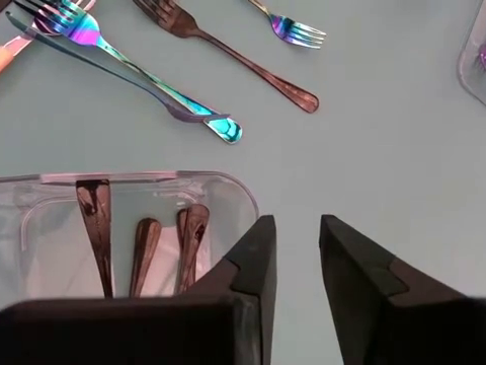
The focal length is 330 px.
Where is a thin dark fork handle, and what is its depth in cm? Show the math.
Position in the image: (301, 96)
Endpoints: (200, 29), (317, 108)
Size in pixels = sqrt((317 - 200)^2 + (108 - 29)^2) = 141 px
Physical size ≈ 13.7 cm
Depth = focal length * physical size / size in pixels = 330 * 13.7 / 141 = 32.1 cm
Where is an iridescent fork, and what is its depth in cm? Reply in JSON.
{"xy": [295, 31], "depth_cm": 33.1}
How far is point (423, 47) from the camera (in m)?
0.40
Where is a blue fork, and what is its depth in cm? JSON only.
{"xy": [69, 21], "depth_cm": 25.2}
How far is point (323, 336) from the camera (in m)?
0.34
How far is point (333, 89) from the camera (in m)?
0.35
